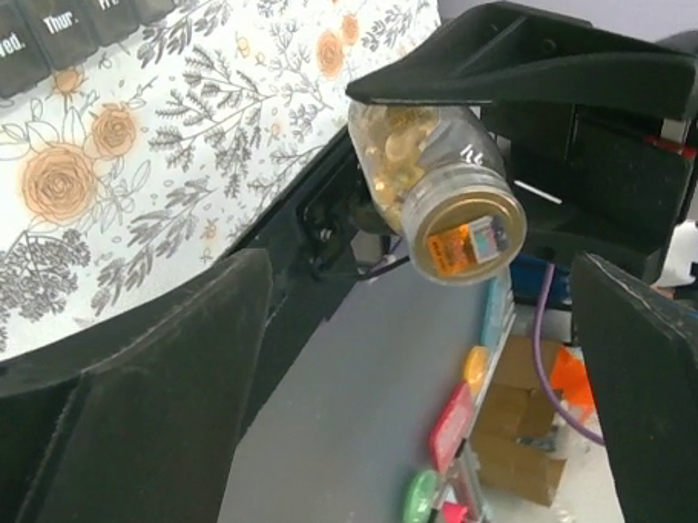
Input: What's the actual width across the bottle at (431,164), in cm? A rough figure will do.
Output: 5 cm.
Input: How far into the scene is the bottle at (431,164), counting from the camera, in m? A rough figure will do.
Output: 0.20 m.
